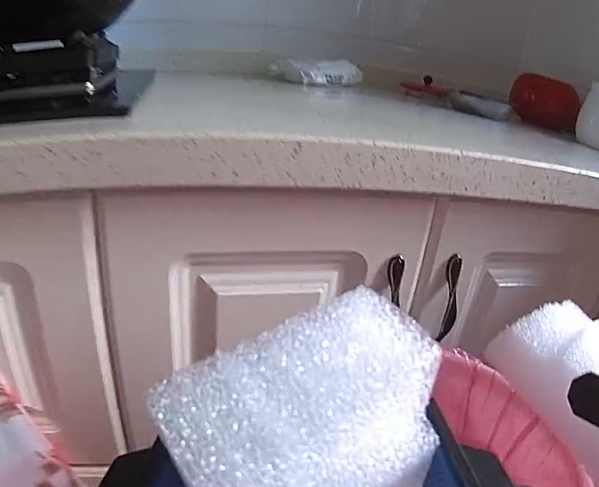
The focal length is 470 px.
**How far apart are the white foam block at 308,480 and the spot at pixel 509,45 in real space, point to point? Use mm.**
1124mm.

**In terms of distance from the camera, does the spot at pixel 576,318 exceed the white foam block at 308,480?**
Yes.

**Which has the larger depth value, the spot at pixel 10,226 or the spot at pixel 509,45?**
The spot at pixel 509,45.

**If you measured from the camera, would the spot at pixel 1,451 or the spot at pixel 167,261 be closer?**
The spot at pixel 1,451.

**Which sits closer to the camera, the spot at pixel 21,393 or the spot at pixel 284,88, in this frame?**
The spot at pixel 21,393.

